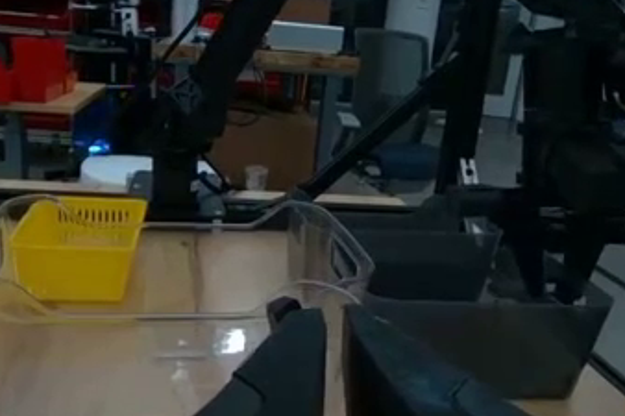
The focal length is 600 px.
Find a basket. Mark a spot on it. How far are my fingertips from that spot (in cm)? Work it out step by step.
Where the fingertips would meet: pixel (342, 337), depth ~ 11.0 cm
Basket: pixel (80, 230), depth ~ 65.9 cm
Forward = object depth - fingertip depth = 65.9 - 11.0 = 54.9 cm
Right of the fingertips ~ -23.8 cm
Down from the fingertips ~ -2.2 cm
Distance = sqrt(forward**2 + right**2 + down**2) = sqrt(54.9**2 + (-23.8)**2 + (-2.2)**2) = 59.9 cm
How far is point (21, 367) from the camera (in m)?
0.460
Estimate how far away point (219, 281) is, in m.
0.634
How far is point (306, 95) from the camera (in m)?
2.830
